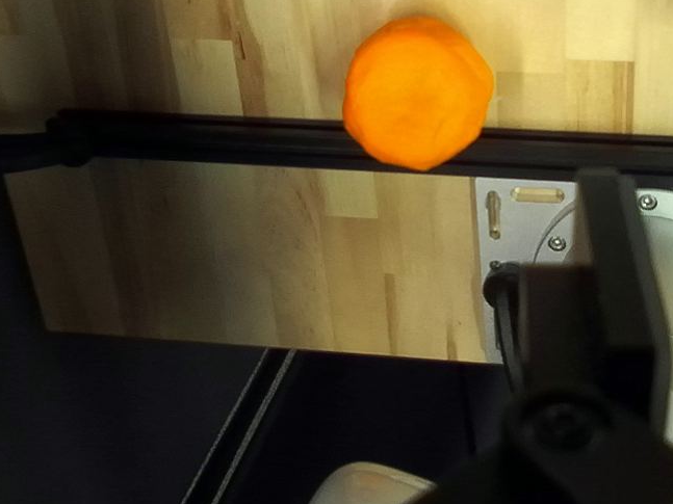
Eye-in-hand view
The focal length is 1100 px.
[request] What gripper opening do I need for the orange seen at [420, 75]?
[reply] ~6.8cm
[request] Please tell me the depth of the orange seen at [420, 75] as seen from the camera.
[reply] ~51.6cm
